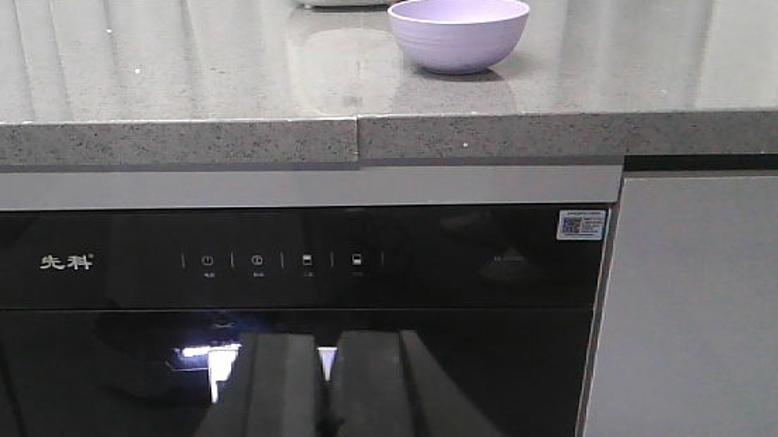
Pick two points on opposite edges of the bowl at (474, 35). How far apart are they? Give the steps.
Real size: about 11.7 cm
Opposite edges: (395, 35), (520, 35)
Apparent size = 520 - 395 = 125 px
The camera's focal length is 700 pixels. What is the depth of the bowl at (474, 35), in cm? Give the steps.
Distance = focal length * real size / apparent size = 700 * 11.7 / 125 = 65.5 cm
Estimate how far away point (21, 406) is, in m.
0.750
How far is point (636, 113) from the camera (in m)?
0.572
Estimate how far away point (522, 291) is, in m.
0.662
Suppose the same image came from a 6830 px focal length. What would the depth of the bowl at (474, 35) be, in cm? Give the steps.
Distance = focal length * real size / apparent size = 6830 * 11.7 / 125 = 639.3 cm
